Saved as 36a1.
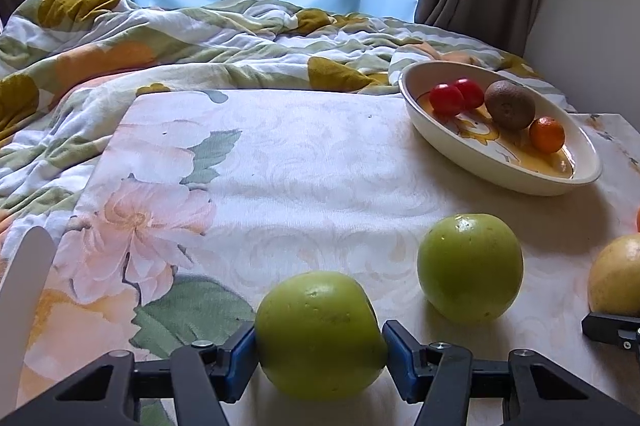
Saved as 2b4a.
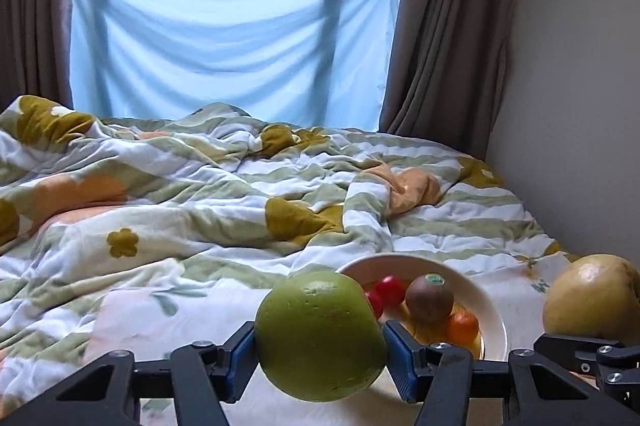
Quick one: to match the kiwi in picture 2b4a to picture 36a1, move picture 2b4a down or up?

Up

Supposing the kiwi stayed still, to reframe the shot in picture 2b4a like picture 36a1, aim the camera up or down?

Down

